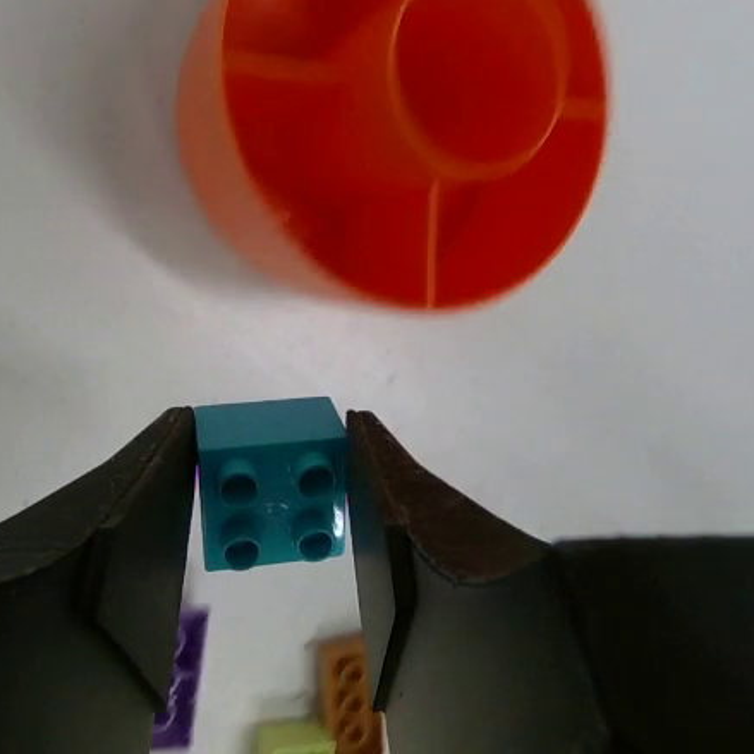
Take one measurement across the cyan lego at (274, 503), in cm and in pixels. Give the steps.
Physical size ≈ 3.5 cm
Opposite edges: (268, 402), (279, 562)
Apparent size = sqrt((279 - 268)^2 + (562 - 402)^2) = 160 px
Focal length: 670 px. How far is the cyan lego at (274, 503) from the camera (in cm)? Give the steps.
Distance from the camera = focal length * physical size / apparent size = 670 * 3.5 / 160 = 14.7 cm
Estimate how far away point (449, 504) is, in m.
0.091
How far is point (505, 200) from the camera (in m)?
0.267
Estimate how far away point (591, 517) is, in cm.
39.0
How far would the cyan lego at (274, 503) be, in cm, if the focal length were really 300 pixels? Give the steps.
Distance from the camera = focal length * physical size / apparent size = 300 * 3.5 / 160 = 6.6 cm
